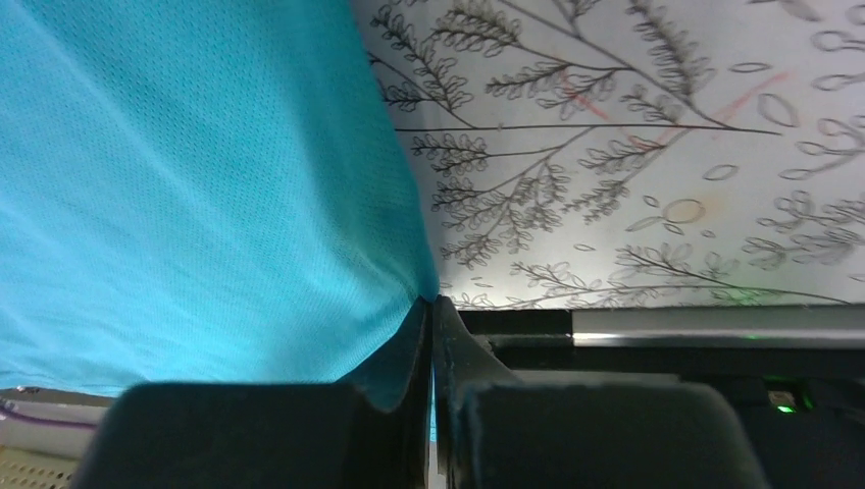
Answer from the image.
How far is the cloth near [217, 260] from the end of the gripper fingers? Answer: 8.3 centimeters
